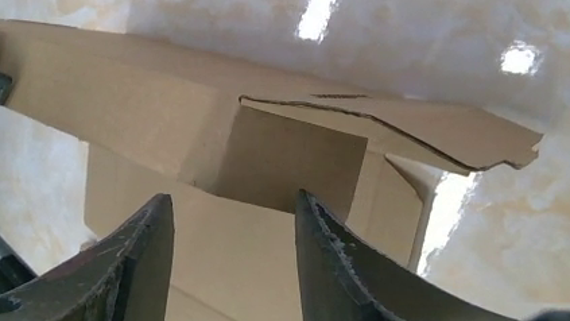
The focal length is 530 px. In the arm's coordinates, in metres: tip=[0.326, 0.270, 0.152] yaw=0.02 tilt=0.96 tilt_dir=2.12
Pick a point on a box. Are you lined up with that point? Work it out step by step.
Box: pixel (228, 134)
Spot straight below the gripper: (238, 201)
Error right in the picture ≈ -0.003 m
Error up in the picture ≈ 0.020 m
Picture right, in the arm's axes = (cos(yaw), sin(yaw)) = (cos(0.02), sin(0.02)) = (1.000, 0.020)
Picture up, in the arm's axes = (-sin(yaw), cos(yaw)) = (-0.020, 1.000)
Move = error right · picture right + error up · picture up = -0.003 · (1.000, 0.020) + 0.020 · (-0.020, 1.000) = (-0.003, 0.020) m
New position = tip + move = (0.326, 0.270) + (-0.003, 0.020) = (0.323, 0.290) m
Length of the move = √((-0.003)² + 0.020²) = 0.02022 m
Lined up (within 0.02 m)? 0.02022 ≥ 0.02, so no
